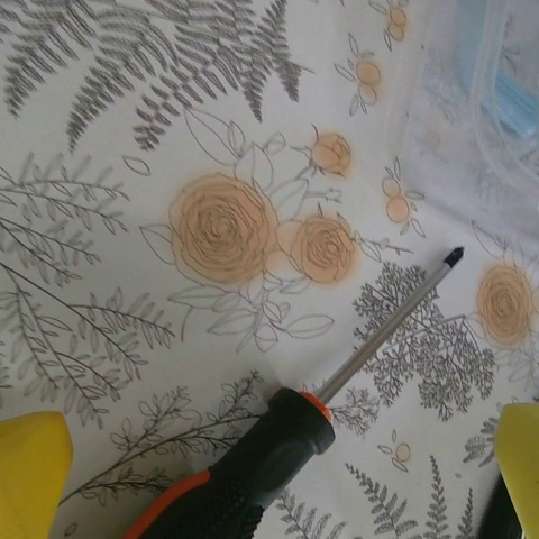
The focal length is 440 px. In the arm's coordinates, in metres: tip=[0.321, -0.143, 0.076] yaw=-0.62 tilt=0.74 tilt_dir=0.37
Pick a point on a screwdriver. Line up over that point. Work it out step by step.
Screwdriver: pixel (219, 502)
Going straight down, the gripper lands at: (203, 396)
Offset right in the image ≈ -0.001 m
Offset up in the image ≈ -0.026 m
Image right, in the arm's axes = (cos(yaw), sin(yaw)) = (cos(-0.62), sin(-0.62)) = (0.814, -0.581)
Image up, in the arm's axes = (-sin(yaw), cos(yaw)) = (0.581, 0.814)
Move = offset right × image right + offset up × image up = -0.001 × (0.814, -0.581) + (-0.026) × (0.581, 0.814) = (-0.016, -0.021) m
New position = tip + move = (0.321, -0.143) + (-0.016, -0.021) = (0.305, -0.164) m
Length of the move = √((-0.016)² + (-0.021)²) = 0.026 m
Already lined up (within 0.02 m)? 0.026 ≥ 0.02, so no
